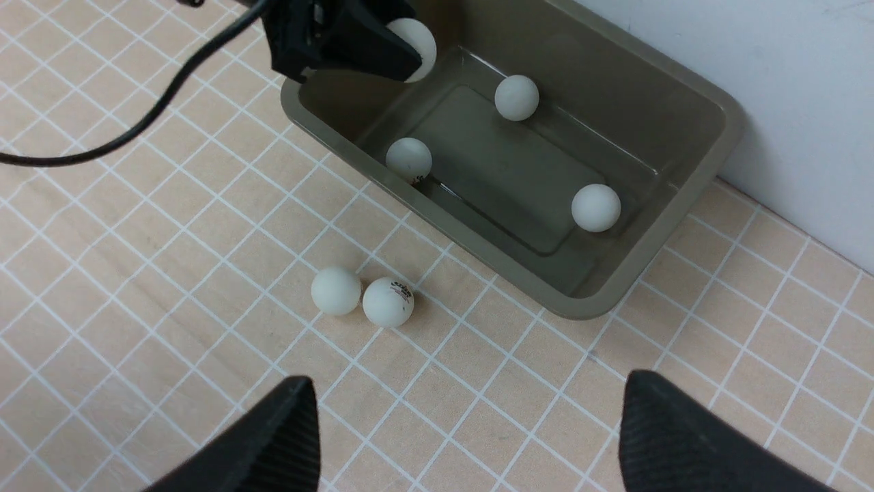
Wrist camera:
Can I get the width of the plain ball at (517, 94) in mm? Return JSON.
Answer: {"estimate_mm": 40}
